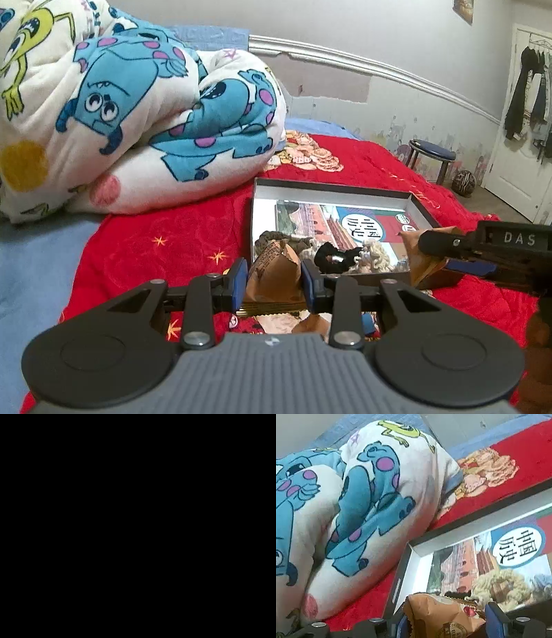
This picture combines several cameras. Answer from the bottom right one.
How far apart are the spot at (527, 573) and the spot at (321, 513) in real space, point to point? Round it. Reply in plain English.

It comes to 39 cm.

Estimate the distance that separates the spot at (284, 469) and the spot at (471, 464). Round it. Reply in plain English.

53 cm

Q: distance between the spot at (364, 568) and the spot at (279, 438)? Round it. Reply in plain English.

Around 105 cm, point to point.

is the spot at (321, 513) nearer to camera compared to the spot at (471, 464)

Yes

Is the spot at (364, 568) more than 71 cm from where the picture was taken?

No

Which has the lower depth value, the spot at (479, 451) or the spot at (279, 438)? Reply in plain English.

That's the spot at (479, 451).

